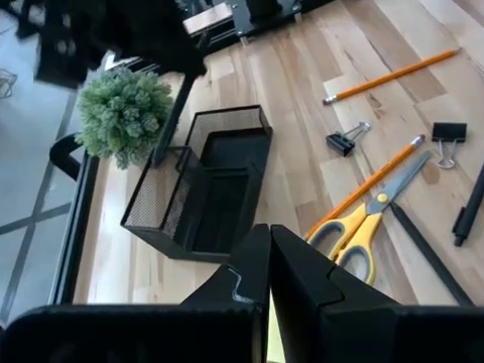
### Is the gripper going to be short of the scissors @ x=354, y=227 even after moving 160 millimetres in the direction it points? Write 1 for yes and 0 for no.
1

### L/R offset to the scissors @ x=354, y=227 from the tips (mm)? Just the number. Use signs: + is right.
+104

### In the left-right direction, how far is the black pen @ x=468, y=212 from the fingers (mm)? Just the number. Positive means right.
+204

### Forward gap along the gripper's axis between gripper tips and the black pen @ x=468, y=212 (mm)? Just the number.
188

